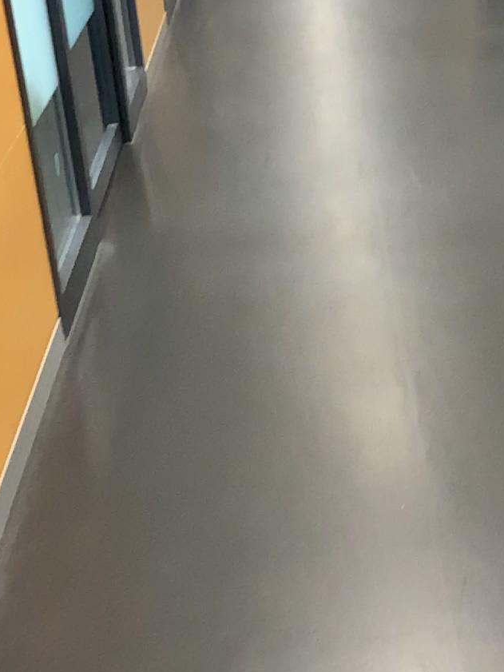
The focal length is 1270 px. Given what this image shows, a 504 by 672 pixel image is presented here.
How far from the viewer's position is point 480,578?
2.28 meters

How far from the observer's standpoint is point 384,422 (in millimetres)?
2776

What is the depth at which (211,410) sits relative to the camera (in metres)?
2.89

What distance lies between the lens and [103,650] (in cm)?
223

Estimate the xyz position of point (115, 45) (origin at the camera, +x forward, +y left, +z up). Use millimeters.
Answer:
(4533, 488, 1039)

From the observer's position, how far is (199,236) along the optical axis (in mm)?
3790

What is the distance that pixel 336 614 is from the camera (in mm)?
2240

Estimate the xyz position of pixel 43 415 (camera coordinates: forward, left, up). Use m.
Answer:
(2.91, 0.46, -0.18)

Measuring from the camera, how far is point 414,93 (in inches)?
188

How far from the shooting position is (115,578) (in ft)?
7.87

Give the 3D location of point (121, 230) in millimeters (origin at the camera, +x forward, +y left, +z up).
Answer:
(3902, 396, 322)

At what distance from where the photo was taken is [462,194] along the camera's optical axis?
3.88 metres
